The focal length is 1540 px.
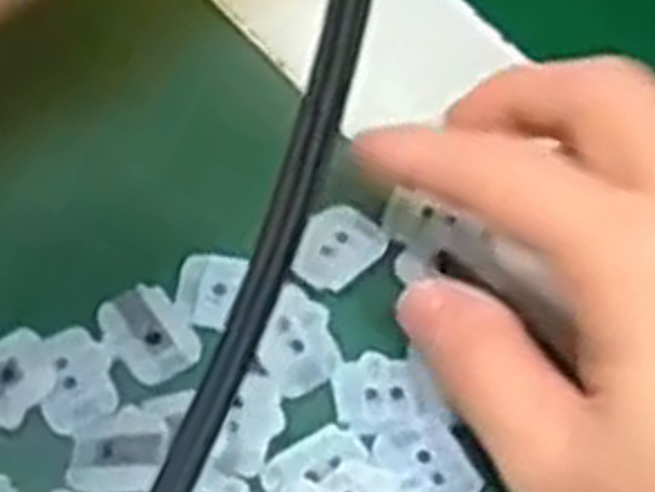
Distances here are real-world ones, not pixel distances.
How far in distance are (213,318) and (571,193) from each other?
0.280 feet

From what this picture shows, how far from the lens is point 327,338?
1.058ft

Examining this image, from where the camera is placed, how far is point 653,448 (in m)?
0.258

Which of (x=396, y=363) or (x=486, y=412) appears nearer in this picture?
(x=486, y=412)

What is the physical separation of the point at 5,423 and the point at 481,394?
0.317 ft

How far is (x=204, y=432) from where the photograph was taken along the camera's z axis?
0.206 m

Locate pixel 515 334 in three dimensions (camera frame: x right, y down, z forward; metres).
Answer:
(0.035, 0.017, 0.293)

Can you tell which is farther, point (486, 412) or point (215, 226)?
point (215, 226)

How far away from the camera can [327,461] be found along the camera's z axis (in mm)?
307

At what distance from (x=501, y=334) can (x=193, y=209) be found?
10.2cm

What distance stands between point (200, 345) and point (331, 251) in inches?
1.43

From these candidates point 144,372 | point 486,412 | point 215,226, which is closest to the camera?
point 486,412

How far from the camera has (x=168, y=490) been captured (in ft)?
0.678

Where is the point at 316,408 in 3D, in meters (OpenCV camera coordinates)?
(-0.002, 0.034, 0.318)

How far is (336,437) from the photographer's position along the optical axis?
12.23 inches

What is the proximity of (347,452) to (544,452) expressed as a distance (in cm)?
4.9

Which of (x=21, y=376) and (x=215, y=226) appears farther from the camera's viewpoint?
(x=215, y=226)

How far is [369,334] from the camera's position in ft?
1.066

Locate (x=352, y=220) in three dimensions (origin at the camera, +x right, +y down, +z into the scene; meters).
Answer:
(0.005, -0.006, 0.342)

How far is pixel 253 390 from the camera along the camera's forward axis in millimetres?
316

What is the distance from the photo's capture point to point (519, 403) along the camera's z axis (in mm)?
284

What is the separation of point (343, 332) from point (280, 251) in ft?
0.406

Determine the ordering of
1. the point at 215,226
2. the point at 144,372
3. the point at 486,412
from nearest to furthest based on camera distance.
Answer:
the point at 486,412 → the point at 144,372 → the point at 215,226
